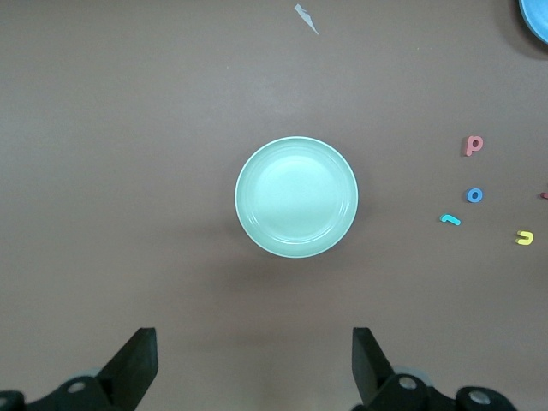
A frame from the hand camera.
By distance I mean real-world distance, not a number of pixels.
The estimated distance from pixel x=172, y=309 to pixel x=429, y=358 is 19 inches.
The estimated distance from pixel x=193, y=267 to pixel x=180, y=151 is 8 inches.
The estimated distance from pixel x=389, y=147 to pixel x=306, y=286 is 11 inches.
The picture puts pixel x=429, y=358 at a depth of 24 inches.
Pixel x=137, y=276 lies at roughly 23 inches from the camera.
From the viewpoint of this photo, pixel x=389, y=147 is 21 inches away.
The range from the camera to pixel x=180, y=151 is 21 inches.
